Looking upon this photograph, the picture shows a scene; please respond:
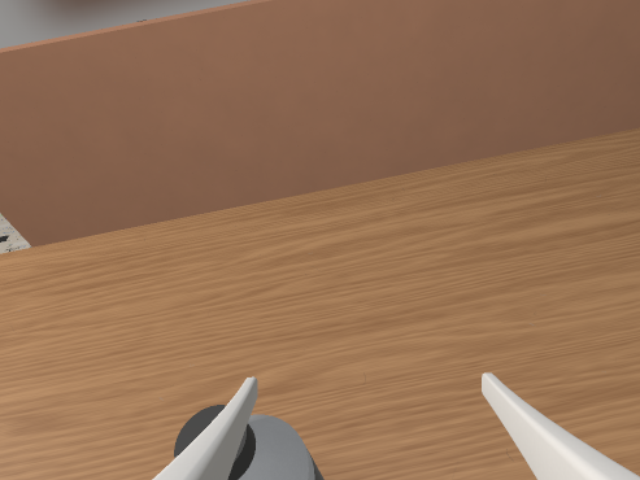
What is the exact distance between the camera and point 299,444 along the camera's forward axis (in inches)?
8.06

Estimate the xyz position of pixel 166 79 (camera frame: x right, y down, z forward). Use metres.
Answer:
(-0.198, -0.208, 0.580)

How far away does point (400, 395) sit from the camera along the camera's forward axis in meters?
0.32

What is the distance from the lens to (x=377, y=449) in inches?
11.67

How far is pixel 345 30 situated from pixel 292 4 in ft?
0.24

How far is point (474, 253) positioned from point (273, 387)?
9.24 inches

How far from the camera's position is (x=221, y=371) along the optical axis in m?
0.37

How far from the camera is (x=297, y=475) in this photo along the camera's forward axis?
19.2 centimetres

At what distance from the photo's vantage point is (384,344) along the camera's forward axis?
360 mm

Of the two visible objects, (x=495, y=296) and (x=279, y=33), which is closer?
(x=495, y=296)

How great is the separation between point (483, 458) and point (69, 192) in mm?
676

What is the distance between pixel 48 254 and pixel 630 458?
628 millimetres

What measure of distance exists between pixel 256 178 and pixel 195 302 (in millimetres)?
297

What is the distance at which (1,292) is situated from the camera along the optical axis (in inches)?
20.17

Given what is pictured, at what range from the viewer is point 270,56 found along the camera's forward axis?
0.57 m

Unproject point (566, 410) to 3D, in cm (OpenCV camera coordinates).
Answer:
(18.1, 12.5, 28.8)

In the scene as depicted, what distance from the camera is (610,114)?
0.66 metres

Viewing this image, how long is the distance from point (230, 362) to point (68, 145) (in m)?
0.44

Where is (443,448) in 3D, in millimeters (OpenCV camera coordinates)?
(88, 149, 287)
